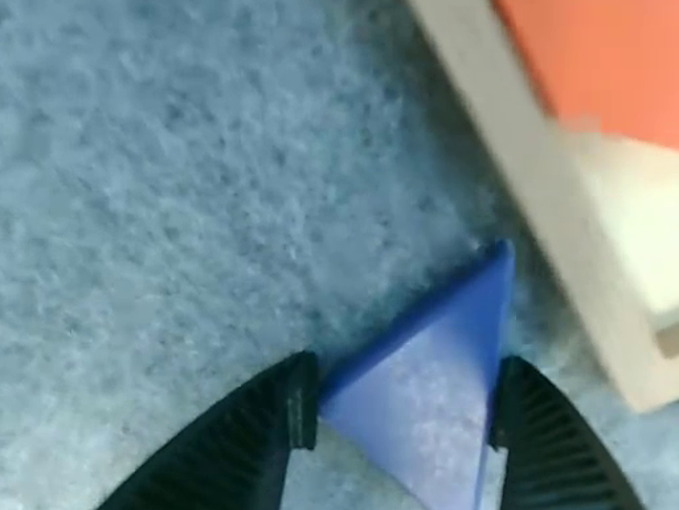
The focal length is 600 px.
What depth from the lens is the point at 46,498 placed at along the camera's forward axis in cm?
13.5

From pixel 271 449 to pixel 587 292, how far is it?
5.8 cm

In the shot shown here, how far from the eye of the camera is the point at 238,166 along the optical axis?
100 millimetres

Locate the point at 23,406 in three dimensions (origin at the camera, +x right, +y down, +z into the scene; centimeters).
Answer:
(-6.4, 3.1, 12.4)

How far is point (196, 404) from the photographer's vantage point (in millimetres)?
122

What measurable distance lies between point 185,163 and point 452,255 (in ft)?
0.158

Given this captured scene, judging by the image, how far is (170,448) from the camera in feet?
0.311

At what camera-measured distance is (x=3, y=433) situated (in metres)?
0.128

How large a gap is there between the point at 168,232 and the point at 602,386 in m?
0.087

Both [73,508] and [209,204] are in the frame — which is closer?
[209,204]

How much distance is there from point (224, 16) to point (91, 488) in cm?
10.4

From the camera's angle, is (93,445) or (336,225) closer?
(336,225)

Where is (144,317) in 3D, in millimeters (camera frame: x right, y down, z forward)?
(-36, 12, 114)

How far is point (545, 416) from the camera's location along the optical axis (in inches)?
3.92

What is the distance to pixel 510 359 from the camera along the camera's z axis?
0.355 ft

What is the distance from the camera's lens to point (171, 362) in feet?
0.386

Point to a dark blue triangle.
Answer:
(433,386)

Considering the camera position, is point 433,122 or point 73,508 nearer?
point 433,122
